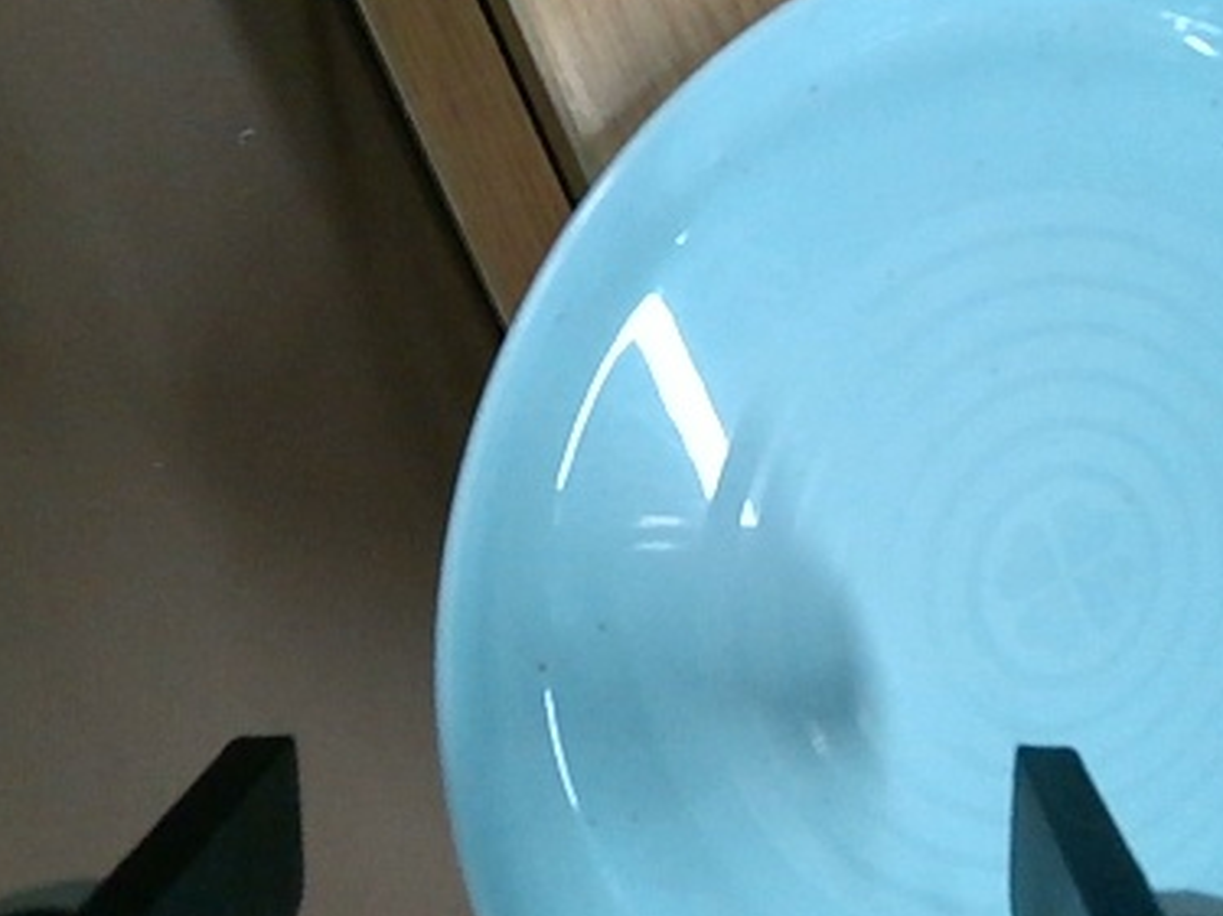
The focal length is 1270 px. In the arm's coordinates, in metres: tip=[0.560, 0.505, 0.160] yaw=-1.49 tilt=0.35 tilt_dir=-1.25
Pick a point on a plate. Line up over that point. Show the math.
Plate: at (1074, 347)
Going straight down, the gripper lands at: (665, 776)
Error right in the image: about 0.063 m
Error up in the image: about 0.054 m
Image right, in the arm's axes = (cos(yaw), sin(yaw)) = (cos(-1.49), sin(-1.49)) = (0.081, -0.997)
Image up, in the arm's axes = (-sin(yaw), cos(yaw)) = (0.997, 0.081)
Move = error right * image right + error up * image up = 0.063 * (0.081, -0.997) + 0.054 * (0.997, 0.081) = (0.059, -0.058) m
Goal = tip + move = (0.560, 0.505) + (0.059, -0.058) = (0.619, 0.447) m
Length of the move = sqrt(0.059^2 + (-0.058)^2) = 0.083 m
Lined up before moving (within 0.02 m)? 0.083 >= 0.02, so no
